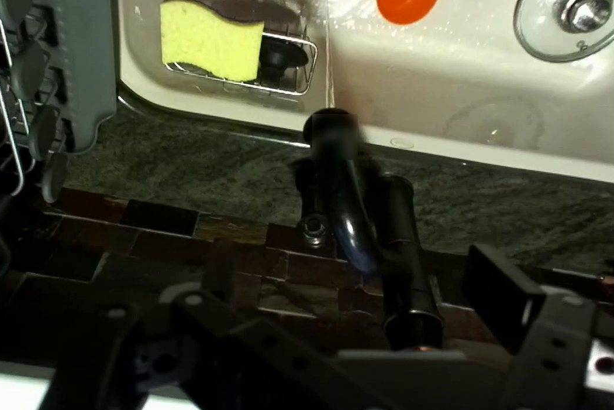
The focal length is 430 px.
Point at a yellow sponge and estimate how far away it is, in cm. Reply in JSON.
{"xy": [213, 43], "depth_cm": 49.2}
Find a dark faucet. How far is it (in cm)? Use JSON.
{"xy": [350, 201], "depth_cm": 24.4}
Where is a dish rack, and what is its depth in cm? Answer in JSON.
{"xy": [7, 22], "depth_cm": 30.3}
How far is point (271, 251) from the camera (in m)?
0.573
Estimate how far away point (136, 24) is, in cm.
48.6
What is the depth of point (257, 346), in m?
0.089
